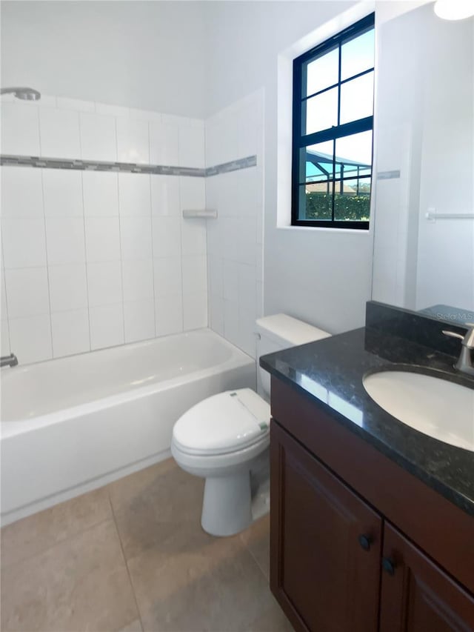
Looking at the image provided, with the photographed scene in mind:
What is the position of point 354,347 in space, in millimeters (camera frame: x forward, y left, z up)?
(1184, -368, -100)

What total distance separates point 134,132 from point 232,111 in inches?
25.3

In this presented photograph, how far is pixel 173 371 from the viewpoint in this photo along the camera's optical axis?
2773 millimetres

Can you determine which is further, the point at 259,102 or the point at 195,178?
the point at 195,178

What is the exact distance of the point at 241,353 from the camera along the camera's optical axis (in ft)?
8.08

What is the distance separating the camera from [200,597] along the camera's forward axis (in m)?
1.36

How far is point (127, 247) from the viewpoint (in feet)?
8.25

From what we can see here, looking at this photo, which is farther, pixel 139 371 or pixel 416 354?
pixel 139 371

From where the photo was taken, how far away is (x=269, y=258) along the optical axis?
2113 mm

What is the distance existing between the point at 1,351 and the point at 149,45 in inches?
82.2

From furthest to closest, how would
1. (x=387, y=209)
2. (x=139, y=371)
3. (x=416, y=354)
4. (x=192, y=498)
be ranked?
1. (x=139, y=371)
2. (x=192, y=498)
3. (x=387, y=209)
4. (x=416, y=354)

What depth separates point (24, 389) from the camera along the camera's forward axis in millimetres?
2252

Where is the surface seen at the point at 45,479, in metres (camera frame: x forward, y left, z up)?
(1.73, 0.88, -0.75)

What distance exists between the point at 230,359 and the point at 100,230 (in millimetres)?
1170

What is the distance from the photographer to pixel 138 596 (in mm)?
1369

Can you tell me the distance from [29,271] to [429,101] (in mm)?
2149

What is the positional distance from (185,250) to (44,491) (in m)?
1.71

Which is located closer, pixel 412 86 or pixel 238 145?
pixel 412 86

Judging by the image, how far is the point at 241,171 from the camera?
7.38 ft

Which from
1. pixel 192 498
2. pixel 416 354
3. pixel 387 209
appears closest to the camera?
pixel 416 354

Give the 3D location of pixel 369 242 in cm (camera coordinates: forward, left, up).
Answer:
(150, -53, 29)

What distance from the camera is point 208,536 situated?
1.63 meters

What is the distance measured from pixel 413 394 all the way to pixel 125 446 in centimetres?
145
